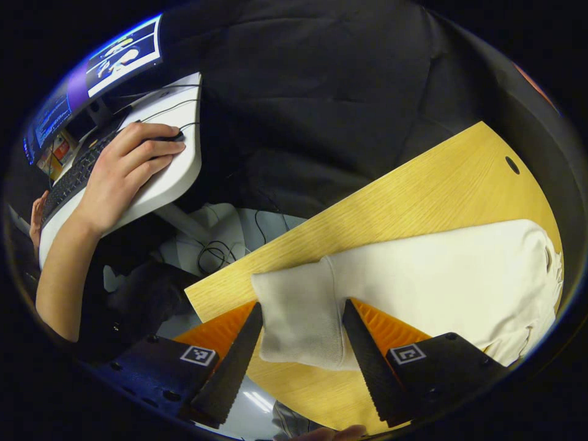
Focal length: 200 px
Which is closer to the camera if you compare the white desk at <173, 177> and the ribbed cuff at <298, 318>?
The ribbed cuff.
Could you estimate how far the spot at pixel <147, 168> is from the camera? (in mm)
160 mm.
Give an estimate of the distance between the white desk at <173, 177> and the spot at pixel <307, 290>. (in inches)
7.5 in.
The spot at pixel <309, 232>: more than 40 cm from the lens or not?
No.
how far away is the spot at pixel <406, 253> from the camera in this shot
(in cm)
14.8 cm.
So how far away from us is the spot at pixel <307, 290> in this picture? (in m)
0.139 m.
